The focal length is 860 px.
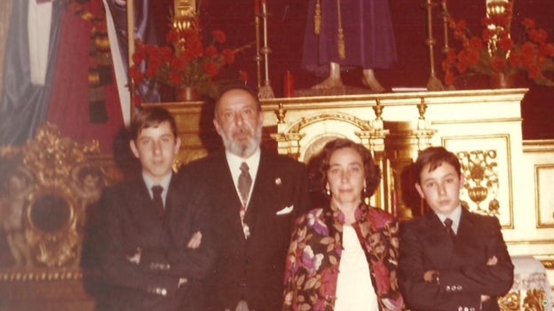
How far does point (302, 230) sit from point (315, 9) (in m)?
3.05

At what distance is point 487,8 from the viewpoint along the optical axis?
5.87 m

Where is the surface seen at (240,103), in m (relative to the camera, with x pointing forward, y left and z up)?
(3.70, 0.16, 0.22)

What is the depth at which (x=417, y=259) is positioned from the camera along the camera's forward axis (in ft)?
11.0

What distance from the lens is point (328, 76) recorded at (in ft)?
19.7

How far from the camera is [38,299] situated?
548cm

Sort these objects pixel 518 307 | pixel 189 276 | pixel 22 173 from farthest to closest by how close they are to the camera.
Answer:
1. pixel 22 173
2. pixel 518 307
3. pixel 189 276

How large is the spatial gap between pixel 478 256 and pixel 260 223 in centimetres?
92

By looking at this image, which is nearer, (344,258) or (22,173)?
(344,258)

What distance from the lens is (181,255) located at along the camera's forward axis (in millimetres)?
3270

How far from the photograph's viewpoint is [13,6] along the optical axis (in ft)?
21.4

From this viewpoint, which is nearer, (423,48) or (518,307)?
(518,307)

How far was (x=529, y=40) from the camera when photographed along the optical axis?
714 centimetres

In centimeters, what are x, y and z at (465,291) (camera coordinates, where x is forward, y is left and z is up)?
(325, -72, -51)

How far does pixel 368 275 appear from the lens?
3.32 m

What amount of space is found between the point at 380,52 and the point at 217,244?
2.94 meters

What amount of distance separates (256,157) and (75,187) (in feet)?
7.28

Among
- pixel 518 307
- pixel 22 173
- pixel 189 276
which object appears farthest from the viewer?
pixel 22 173

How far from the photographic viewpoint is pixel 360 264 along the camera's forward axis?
3348mm

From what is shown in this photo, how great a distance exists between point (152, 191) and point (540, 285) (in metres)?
2.19

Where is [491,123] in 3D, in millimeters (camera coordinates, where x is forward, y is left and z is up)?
(5156, -1291, 195)

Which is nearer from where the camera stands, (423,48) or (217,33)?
(217,33)

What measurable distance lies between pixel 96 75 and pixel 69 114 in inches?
15.0
